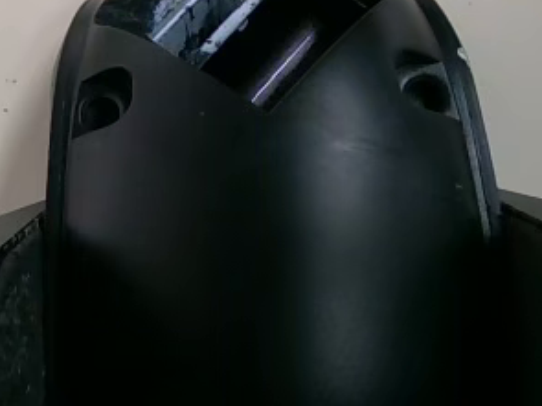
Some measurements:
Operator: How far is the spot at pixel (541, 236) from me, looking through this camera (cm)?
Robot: 8.1
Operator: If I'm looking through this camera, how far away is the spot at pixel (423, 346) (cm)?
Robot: 8.4
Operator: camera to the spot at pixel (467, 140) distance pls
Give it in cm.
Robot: 9.3
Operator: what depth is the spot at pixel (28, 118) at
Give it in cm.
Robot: 11.8
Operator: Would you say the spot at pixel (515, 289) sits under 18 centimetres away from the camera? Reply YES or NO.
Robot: YES
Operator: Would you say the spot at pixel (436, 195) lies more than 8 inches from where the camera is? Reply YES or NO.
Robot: NO
